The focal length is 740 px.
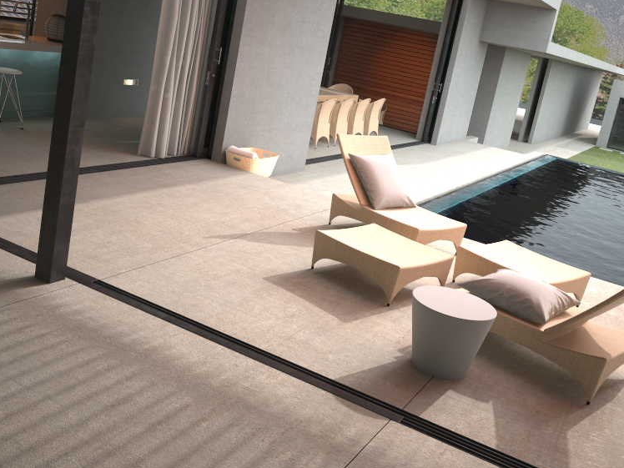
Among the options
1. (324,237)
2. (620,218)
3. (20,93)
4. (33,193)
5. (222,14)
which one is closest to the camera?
(324,237)

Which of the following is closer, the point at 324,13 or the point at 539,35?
the point at 324,13

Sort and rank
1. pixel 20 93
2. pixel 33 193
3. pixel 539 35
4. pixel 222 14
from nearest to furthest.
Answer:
pixel 33 193
pixel 222 14
pixel 20 93
pixel 539 35

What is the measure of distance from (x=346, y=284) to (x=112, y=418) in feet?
8.07

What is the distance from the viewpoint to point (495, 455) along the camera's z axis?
3.45m

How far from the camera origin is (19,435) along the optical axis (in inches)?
114

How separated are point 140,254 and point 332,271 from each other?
140 cm

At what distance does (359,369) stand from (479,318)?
70cm

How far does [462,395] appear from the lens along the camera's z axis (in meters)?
3.99

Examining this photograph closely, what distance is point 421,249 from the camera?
18.1 ft

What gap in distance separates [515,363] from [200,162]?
15.5 ft

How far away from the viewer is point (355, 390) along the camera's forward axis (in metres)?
3.76

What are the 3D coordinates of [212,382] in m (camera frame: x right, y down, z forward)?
(-0.47, 0.70, 3.56)

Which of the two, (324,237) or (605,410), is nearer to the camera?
(605,410)

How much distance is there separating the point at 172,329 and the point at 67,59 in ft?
5.17

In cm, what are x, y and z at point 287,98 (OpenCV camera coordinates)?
(-32, -174, 937)

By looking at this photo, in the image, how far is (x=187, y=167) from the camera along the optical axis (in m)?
7.88

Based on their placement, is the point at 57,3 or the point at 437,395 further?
the point at 57,3

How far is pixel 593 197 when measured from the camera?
13.1m

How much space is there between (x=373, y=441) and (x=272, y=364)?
0.74 metres

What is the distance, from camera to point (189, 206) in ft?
21.1

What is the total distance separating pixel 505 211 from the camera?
1042 cm

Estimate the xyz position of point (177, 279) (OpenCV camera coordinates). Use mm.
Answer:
(-866, 292, 4761)
